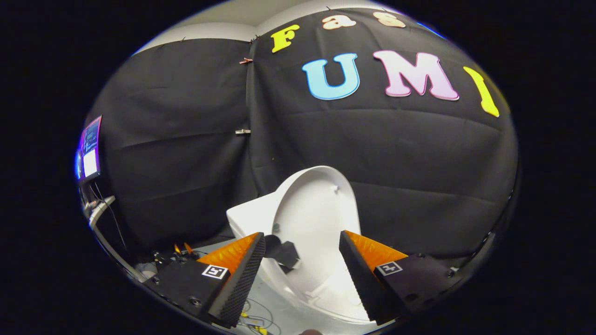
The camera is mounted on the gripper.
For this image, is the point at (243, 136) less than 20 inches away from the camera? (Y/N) N
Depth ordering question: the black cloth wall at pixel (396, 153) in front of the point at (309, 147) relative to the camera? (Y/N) Y
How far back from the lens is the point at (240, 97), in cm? I'd say 93.8 centimetres.
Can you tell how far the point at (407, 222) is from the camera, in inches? 22.5 inches, roughly.
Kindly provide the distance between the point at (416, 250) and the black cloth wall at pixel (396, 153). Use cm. About 60.5 centimetres apart.
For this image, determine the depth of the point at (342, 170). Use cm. 76.1 centimetres.
